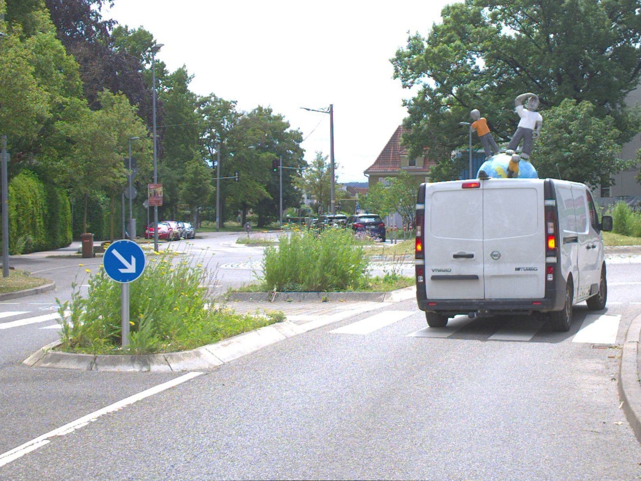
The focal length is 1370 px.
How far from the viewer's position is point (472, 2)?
78703mm

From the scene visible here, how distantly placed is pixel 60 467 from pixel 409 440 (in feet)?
8.01

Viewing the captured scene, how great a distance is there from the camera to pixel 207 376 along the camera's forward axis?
1252cm

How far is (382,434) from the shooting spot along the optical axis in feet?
31.6

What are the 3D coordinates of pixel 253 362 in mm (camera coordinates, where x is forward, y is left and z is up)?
(13700, 671, -1205)

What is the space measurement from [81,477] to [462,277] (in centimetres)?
938

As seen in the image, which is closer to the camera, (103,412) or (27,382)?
(103,412)

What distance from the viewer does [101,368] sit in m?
12.7

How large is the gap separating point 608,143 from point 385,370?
5235 cm

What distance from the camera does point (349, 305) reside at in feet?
72.3

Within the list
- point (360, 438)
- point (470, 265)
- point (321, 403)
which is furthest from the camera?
point (470, 265)

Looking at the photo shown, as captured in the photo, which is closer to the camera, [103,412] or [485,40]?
[103,412]

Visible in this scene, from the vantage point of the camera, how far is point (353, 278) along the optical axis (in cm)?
2409

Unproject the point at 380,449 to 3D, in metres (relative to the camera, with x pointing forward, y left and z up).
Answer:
(8.97, -0.39, -1.36)

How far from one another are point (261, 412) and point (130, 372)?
256 cm

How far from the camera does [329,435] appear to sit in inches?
374

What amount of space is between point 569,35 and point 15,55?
5180 centimetres

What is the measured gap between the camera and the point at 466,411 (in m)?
10.9

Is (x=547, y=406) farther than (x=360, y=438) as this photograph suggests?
Yes

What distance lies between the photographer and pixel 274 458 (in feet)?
28.4

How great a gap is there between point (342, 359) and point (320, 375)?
1355 millimetres

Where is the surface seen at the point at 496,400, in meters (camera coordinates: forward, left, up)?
(11.42, -1.46, -1.32)

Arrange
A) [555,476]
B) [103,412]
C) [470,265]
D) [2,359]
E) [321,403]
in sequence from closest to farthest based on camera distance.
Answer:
1. [555,476]
2. [103,412]
3. [321,403]
4. [2,359]
5. [470,265]
